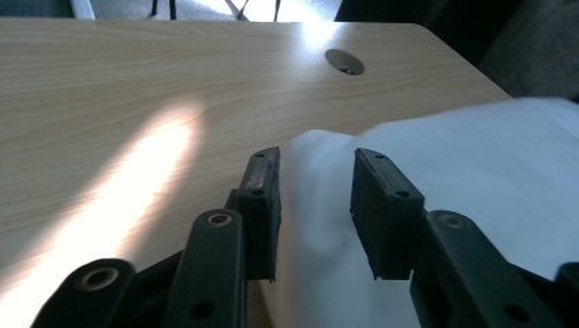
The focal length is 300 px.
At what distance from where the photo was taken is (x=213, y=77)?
0.254m

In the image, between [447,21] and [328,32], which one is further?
[447,21]

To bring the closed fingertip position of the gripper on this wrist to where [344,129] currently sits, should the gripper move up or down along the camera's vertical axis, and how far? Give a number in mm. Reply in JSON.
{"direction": "up", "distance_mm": 33}

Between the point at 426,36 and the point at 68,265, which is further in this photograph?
the point at 426,36

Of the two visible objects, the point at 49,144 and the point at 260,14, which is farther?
the point at 260,14

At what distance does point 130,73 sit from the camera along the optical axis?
0.229 meters

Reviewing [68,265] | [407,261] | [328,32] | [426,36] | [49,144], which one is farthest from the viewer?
[426,36]

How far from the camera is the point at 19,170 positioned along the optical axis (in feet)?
0.521

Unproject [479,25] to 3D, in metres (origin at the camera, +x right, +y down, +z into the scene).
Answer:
(0.735, -0.537, 1.135)

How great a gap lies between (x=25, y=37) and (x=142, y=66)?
8.3 centimetres

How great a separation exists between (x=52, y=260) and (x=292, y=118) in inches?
7.15

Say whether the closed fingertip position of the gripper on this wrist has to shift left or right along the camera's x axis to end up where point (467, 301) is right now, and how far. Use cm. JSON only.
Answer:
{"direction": "right", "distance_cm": 2.0}

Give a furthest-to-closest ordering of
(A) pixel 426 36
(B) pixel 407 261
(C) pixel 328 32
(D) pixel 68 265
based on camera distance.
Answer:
(A) pixel 426 36 > (C) pixel 328 32 > (D) pixel 68 265 > (B) pixel 407 261

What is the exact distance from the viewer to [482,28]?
3.697 ft

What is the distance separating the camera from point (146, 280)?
2.49 inches

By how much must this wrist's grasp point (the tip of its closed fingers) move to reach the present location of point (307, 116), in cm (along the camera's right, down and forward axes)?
(0.6, -4.3, 14.7)

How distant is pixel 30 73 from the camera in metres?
0.201

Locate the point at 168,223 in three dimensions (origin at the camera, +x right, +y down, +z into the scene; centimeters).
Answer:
(-6.7, 3.3, 16.4)

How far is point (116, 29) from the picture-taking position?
10.15 inches

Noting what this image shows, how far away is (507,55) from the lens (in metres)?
1.069

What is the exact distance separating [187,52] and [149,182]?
0.143 m

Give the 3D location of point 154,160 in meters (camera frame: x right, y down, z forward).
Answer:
(-0.085, -0.002, 0.187)

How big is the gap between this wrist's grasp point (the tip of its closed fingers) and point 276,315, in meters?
0.080

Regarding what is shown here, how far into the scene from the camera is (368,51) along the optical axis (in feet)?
1.236

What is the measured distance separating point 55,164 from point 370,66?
0.318 m

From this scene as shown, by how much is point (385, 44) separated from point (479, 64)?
1.000 meters

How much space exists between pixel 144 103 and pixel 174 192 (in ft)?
0.262
